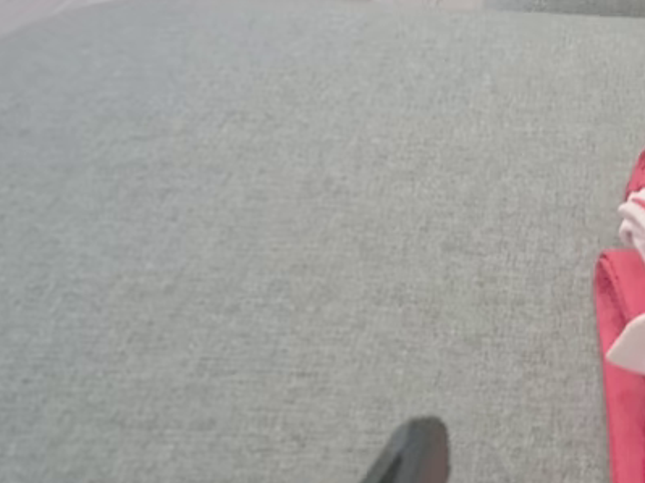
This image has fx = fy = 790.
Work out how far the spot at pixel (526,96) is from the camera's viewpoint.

0.297 meters

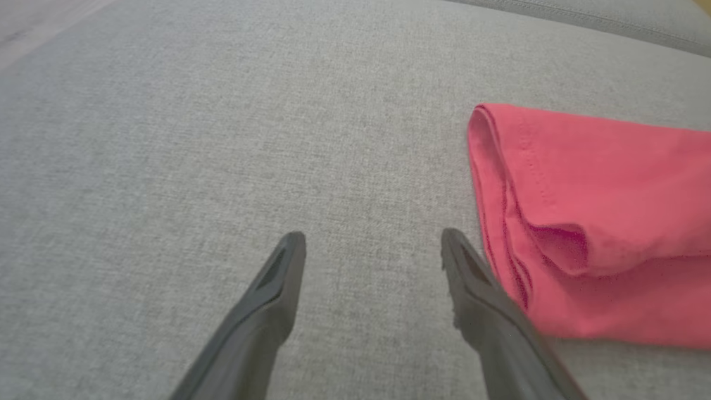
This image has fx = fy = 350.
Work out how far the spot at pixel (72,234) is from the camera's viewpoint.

0.131 meters

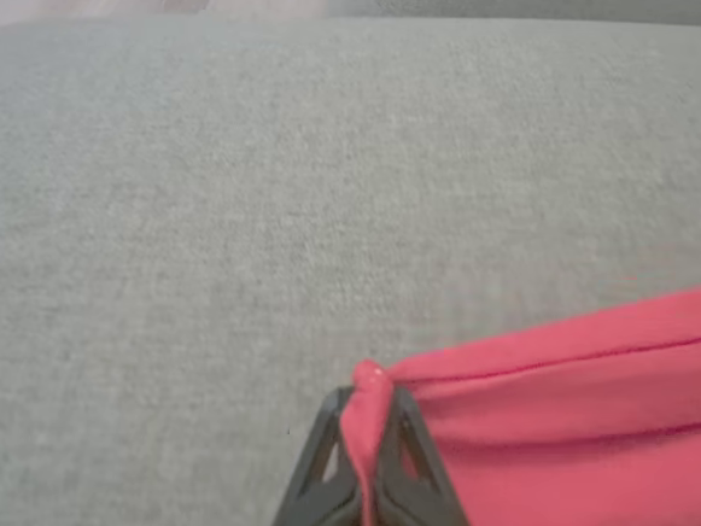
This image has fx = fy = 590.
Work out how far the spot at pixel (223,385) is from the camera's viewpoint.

0.133 meters

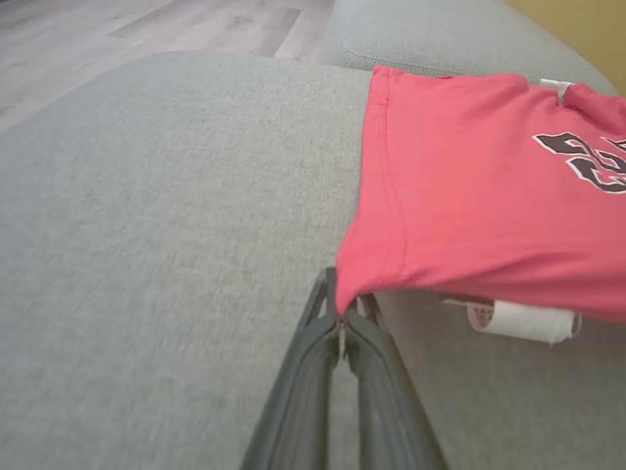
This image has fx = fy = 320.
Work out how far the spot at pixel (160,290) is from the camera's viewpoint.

0.147 meters

